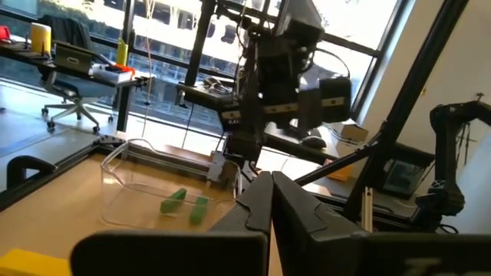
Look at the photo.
Q1. If the hand keeps moving straight where it points, how far until the fingertips are level with the yellow block at pixel (x=23, y=263)? (Unit: metres)
A1. 0.157m

Q2. How should I move — left/right, up/down — so the gripper aims at the yellow block at pixel (x=23, y=263)? (Unit: metres)
A2. Left: 0.312m and down: 0.213m

